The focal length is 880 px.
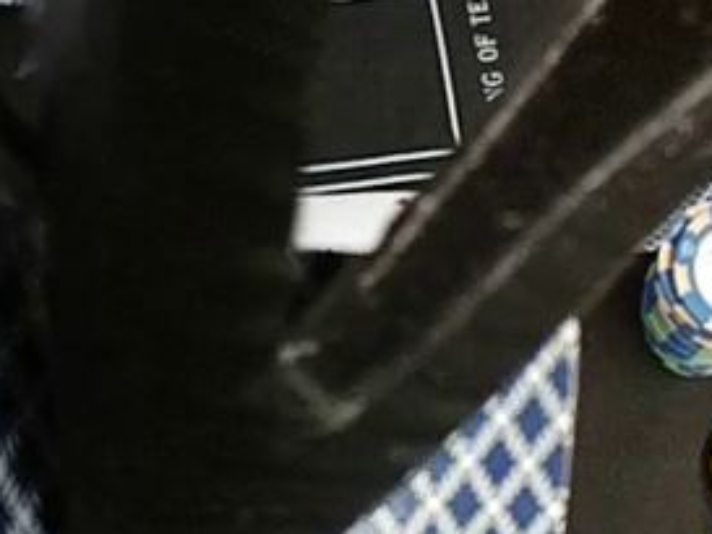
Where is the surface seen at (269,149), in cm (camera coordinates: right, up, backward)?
(-0.3, 0.4, -3.2)

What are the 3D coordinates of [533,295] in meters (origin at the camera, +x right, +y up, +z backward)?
(0.009, -0.001, -0.044)

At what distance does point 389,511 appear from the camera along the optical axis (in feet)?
0.20

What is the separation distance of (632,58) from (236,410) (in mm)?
26

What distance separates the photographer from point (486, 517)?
63mm

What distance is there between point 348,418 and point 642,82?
22 mm

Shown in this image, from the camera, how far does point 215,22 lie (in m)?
0.03

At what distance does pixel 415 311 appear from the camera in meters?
0.04

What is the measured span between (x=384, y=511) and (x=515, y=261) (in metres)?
0.03

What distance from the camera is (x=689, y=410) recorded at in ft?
0.91

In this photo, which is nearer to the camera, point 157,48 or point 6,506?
point 157,48

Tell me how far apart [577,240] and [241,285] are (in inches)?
0.71

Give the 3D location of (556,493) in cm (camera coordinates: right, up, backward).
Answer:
(1.6, -1.7, -6.5)

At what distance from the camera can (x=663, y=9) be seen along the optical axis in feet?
0.14

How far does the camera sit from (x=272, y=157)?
32 millimetres

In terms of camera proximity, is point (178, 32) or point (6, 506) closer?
point (178, 32)

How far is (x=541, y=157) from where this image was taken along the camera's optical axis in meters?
0.04

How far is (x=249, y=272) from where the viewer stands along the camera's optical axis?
0.04 m
